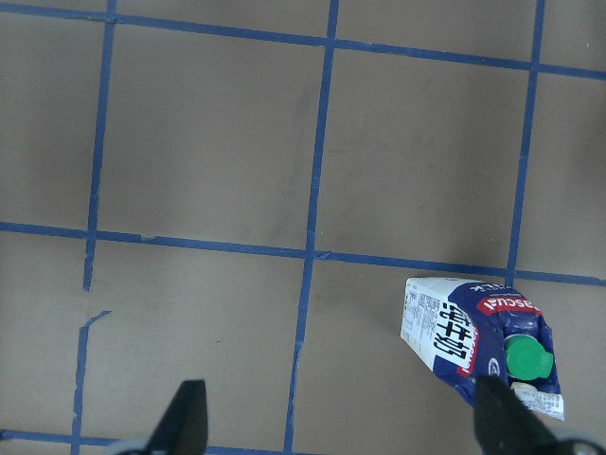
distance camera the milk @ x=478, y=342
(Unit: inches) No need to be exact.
around 14 in
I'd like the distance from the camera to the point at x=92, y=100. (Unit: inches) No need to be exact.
around 19 in
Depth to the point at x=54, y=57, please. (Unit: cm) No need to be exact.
around 48 cm
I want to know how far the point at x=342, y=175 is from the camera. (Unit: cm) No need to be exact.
around 50 cm
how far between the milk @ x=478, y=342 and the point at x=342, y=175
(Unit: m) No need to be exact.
around 0.23 m
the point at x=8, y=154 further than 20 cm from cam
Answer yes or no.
yes
